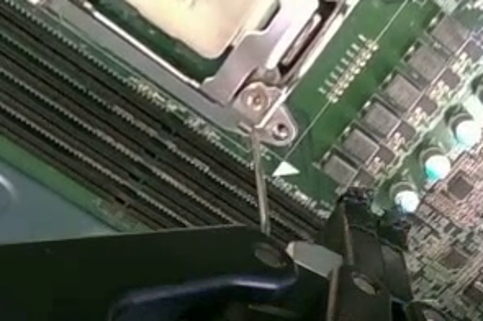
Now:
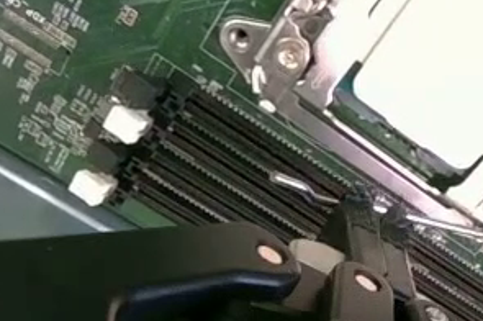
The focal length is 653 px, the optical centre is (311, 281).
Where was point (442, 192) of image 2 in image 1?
[201, 83]
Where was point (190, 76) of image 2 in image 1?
out of view
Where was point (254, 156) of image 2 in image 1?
[32, 48]
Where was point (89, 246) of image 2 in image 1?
on the gripper
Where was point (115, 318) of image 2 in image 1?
on the gripper
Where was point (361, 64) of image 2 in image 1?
out of view
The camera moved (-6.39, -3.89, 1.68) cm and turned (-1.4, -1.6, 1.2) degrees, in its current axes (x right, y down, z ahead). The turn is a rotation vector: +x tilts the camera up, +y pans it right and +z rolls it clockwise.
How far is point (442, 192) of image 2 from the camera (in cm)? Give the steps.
Match in image 1: (201, 83)
Lens distortion: small
Without the rotation = (201, 83) rotated by (1.4, 1.6, -1.2) degrees = (215, 69)
Shift in x = 215 - 442 = -227 px
Pixels from centre = 215 - 311 = -96 px
Depth = (focal length · move right - pixels from centre · move ahead) / shift = (653 · (-6.39) - (-96) · 1.68) / (-227) = (-4172.67 - (-161.28)) / (-227) = -4011.39 / (-227) = 17.7 cm
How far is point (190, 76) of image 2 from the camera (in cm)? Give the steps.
Match in image 1: out of view, so can't triangulate
Depth by eye ≈ 16.7 cm
